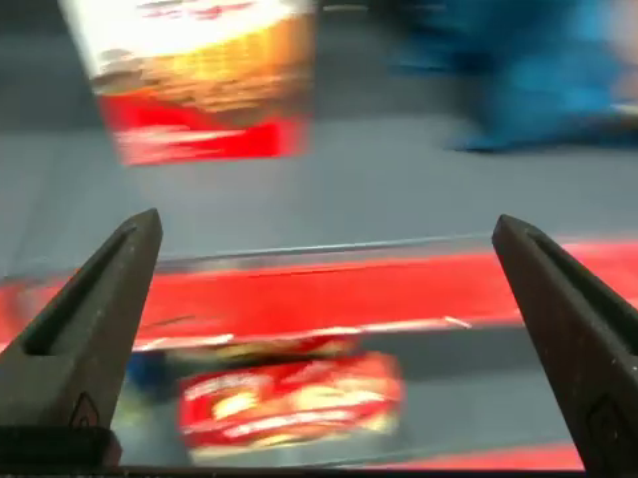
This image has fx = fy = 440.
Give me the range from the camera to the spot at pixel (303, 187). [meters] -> 0.259
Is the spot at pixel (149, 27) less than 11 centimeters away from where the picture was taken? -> no
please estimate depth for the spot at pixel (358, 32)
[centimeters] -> 41.7
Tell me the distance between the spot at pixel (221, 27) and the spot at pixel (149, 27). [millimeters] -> 36
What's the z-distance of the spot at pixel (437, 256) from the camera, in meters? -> 0.228
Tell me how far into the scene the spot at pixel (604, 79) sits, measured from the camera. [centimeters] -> 24.4
